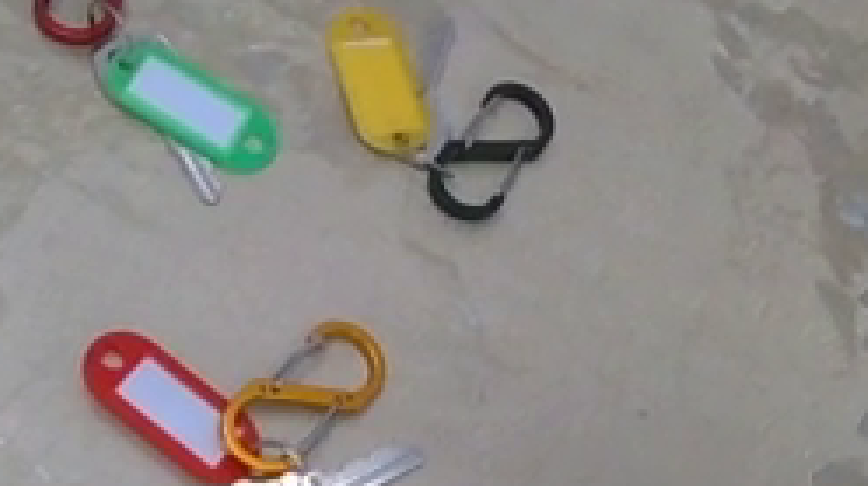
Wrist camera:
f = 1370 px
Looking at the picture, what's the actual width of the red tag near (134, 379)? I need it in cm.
2.1 cm
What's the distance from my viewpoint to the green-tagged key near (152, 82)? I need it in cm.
35.9 cm
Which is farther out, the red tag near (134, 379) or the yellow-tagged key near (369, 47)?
the yellow-tagged key
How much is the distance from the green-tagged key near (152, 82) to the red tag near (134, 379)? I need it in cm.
8.5 cm
